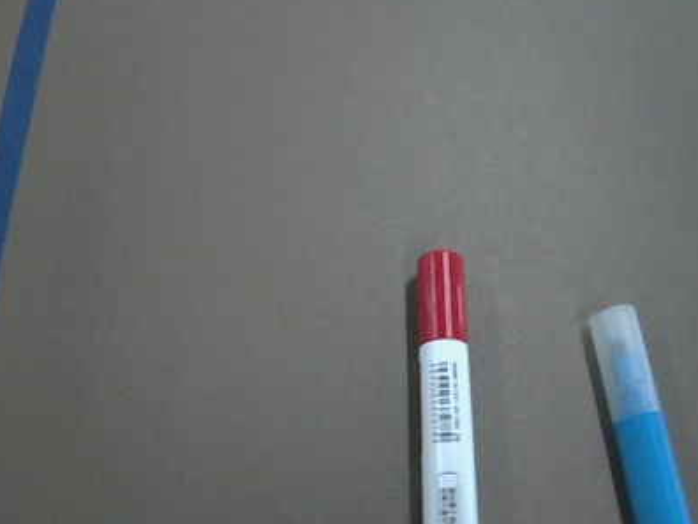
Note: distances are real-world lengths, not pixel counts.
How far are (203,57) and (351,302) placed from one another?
0.388 feet

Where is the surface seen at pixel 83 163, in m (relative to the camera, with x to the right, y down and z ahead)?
(-0.094, -0.035, 0.295)

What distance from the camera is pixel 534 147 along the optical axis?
32.3 cm

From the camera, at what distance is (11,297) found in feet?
0.880

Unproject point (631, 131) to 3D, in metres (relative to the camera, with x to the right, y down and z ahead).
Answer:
(0.117, -0.054, 0.333)

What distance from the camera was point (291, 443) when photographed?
10.07 inches

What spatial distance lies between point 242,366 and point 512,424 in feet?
0.296

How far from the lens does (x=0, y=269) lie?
27.2 cm

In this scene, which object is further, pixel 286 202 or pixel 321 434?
pixel 286 202

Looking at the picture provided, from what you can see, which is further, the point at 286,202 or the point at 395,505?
the point at 286,202

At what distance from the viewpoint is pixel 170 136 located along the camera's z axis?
30.5 cm

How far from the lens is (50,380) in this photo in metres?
0.257

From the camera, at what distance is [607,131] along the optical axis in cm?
33.2

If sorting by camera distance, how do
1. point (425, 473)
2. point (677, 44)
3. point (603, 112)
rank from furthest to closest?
point (677, 44) → point (603, 112) → point (425, 473)

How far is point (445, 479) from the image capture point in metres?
0.240

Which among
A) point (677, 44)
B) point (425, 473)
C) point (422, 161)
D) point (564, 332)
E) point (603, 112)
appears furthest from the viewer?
point (677, 44)

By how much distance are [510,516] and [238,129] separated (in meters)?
0.168

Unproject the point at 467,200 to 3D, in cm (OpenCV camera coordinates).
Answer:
(4.5, -2.3, 30.7)

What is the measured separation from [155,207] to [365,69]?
0.103 metres

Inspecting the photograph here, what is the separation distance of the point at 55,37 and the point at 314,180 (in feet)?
0.379

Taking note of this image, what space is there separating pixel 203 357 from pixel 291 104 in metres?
0.108

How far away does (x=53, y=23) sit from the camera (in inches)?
12.70

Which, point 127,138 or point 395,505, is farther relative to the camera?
point 127,138
